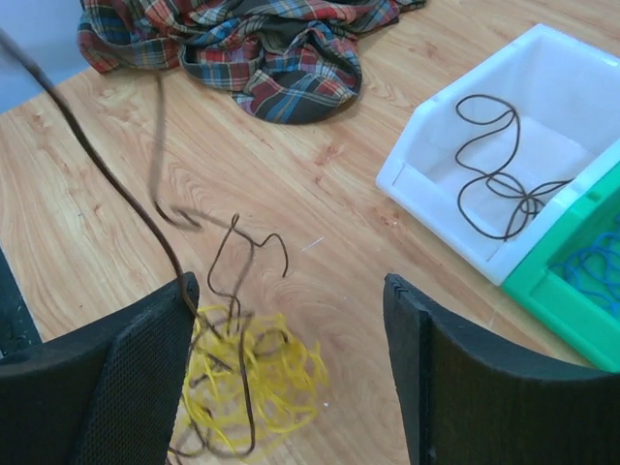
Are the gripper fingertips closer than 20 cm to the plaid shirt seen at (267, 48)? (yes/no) No.
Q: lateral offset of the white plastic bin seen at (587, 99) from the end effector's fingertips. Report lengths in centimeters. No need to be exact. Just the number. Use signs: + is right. +23
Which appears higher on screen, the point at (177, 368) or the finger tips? The finger tips.
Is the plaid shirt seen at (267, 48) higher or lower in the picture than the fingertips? Higher.
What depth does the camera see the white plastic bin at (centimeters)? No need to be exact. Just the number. 33
